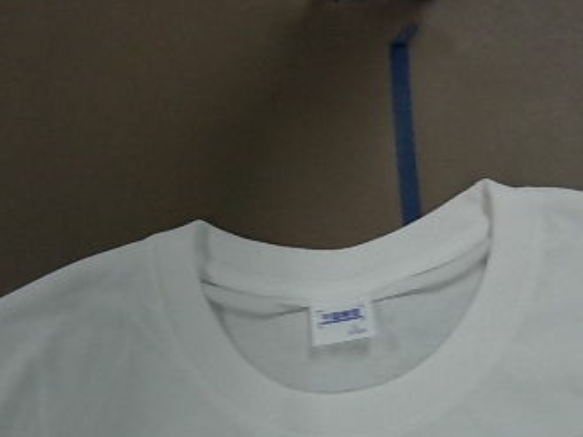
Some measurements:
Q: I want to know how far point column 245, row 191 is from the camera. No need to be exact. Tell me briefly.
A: Its depth is about 44 centimetres.
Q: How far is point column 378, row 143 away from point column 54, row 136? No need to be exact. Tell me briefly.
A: About 18 centimetres apart.
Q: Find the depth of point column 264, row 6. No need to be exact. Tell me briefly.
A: The camera is 48 centimetres from point column 264, row 6.
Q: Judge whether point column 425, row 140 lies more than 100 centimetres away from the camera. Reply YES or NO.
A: NO
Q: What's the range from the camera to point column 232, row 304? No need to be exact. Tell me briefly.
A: About 41 centimetres.
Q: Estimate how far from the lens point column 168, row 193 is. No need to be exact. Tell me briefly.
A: That's 44 centimetres.
